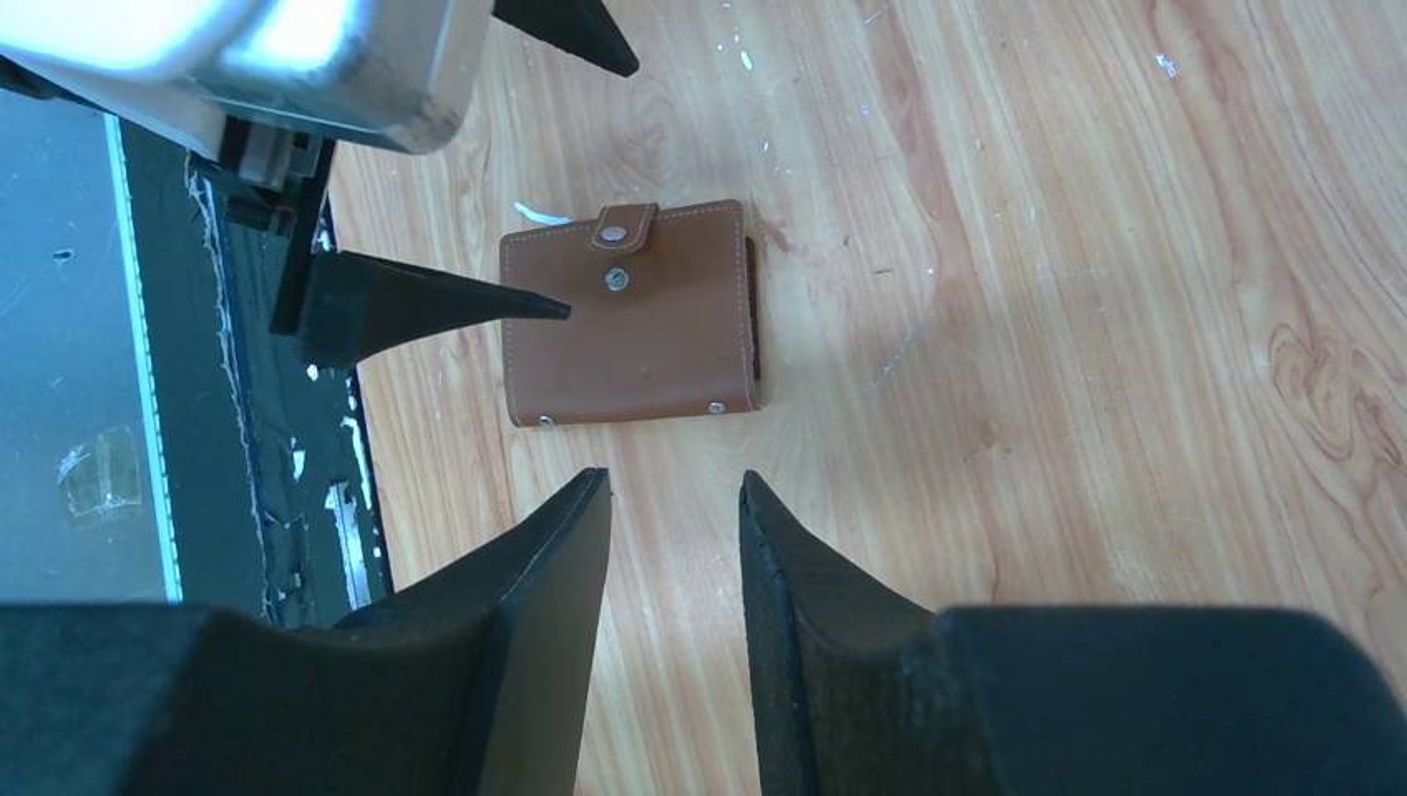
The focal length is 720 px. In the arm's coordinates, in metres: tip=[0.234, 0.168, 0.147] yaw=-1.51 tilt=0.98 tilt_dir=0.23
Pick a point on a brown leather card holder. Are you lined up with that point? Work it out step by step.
Brown leather card holder: at (647, 357)
Going straight down, the gripper lands at: (764, 477)
Gap right in the picture ≈ -0.043 m
Gap up in the picture ≈ 0.046 m
Picture right, in the arm's axes = (cos(yaw), sin(yaw)) = (cos(-1.51), sin(-1.51)) = (0.061, -0.998)
Picture up, in the arm's axes = (-sin(yaw), cos(yaw)) = (0.998, 0.061)
Move = gap right × picture right + gap up × picture up = -0.043 × (0.061, -0.998) + 0.046 × (0.998, 0.061) = (0.043, 0.046) m
New position = tip + move = (0.234, 0.168) + (0.043, 0.046) = (0.277, 0.214) m
Length of the move = √(0.043² + 0.046²) = 0.063 m
Lined up (within 0.02 m)? 0.063 ≥ 0.02, so no
